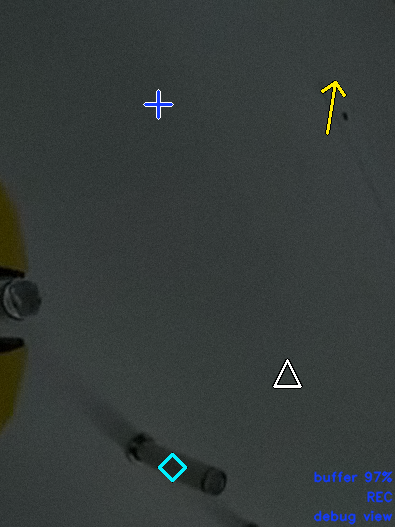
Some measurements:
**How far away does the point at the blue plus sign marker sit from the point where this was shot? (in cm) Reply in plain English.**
The camera sees the point at the blue plus sign marker at a depth of 21.6 centimetres.

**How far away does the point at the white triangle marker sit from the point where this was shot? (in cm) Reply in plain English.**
The distance from the camera to the point at the white triangle marker comes out to 25.9 centimetres.

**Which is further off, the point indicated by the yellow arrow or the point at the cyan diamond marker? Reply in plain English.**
In this photo, of the point indicated by the yellow arrow and the point at the cyan diamond marker, the more distant one is the point indicated by the yellow arrow.

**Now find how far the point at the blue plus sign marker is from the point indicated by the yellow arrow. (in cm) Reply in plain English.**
A straight line from the point indicated by the yellow arrow to the point at the blue plus sign marker would be 24.6 centimetres long.

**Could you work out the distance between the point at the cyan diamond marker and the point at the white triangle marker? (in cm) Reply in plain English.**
The segment joining the point at the cyan diamond marker and the point at the white triangle marker has a length of 13.0 centimetres.

